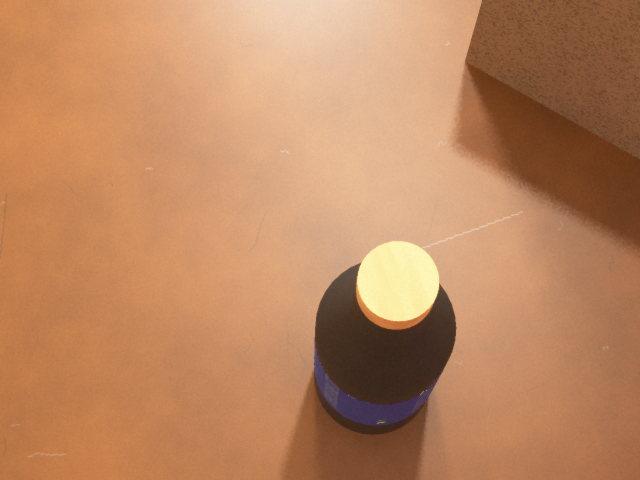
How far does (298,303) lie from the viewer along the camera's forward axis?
31.46 inches

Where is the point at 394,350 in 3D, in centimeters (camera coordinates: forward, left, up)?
(61.6, -3.0, -4.4)

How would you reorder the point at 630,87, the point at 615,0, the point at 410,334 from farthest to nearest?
the point at 630,87
the point at 615,0
the point at 410,334

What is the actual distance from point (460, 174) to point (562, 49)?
0.324 ft

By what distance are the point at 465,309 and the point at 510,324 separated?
2.4 cm

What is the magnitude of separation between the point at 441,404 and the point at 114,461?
168 mm

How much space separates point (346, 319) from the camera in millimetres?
622

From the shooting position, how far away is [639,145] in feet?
2.633

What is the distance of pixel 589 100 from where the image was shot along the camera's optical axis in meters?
0.786

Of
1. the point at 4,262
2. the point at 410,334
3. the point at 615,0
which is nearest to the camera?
the point at 410,334

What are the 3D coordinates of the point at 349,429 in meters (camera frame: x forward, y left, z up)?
(0.783, -0.015, -0.096)

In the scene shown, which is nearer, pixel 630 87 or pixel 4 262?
pixel 630 87

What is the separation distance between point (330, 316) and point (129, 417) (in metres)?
0.186

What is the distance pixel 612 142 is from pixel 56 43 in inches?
11.90

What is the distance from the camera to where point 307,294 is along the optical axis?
0.800 meters

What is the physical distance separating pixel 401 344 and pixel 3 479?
0.873 ft

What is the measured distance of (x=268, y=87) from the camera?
827 millimetres

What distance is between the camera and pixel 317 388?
764 mm

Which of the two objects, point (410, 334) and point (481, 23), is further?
point (481, 23)

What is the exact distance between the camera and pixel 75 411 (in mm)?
785

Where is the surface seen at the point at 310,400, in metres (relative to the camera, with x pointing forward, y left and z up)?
(0.787, 0.005, -0.082)

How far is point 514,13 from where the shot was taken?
2.435 ft
